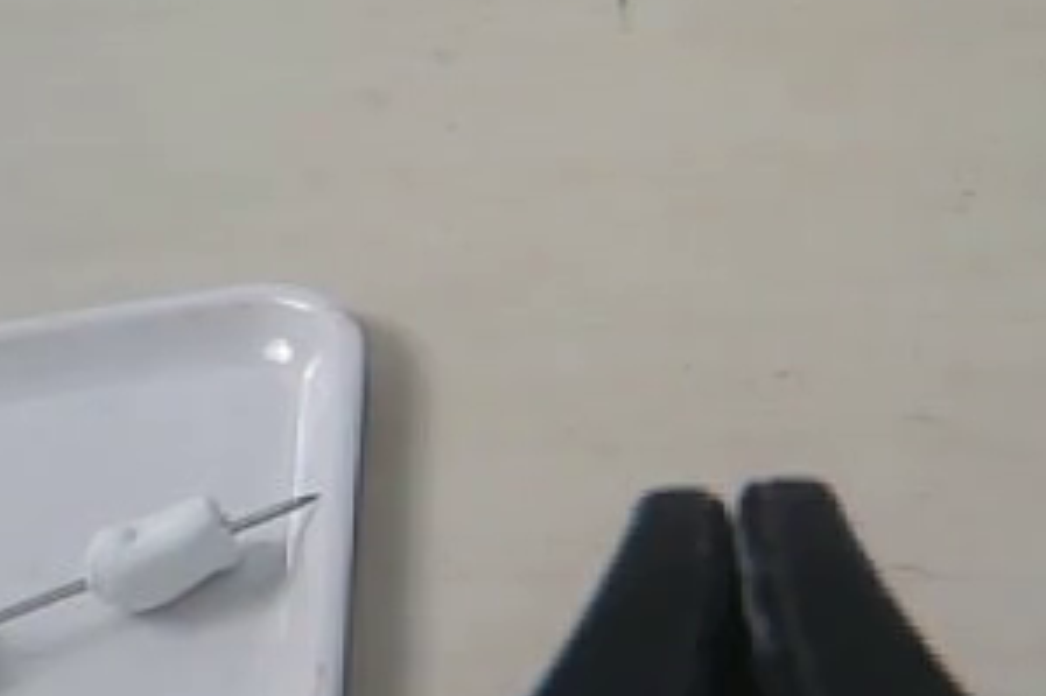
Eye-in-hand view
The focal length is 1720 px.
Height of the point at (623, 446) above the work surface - 0 mm
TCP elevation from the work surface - 172 mm
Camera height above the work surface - 267 mm
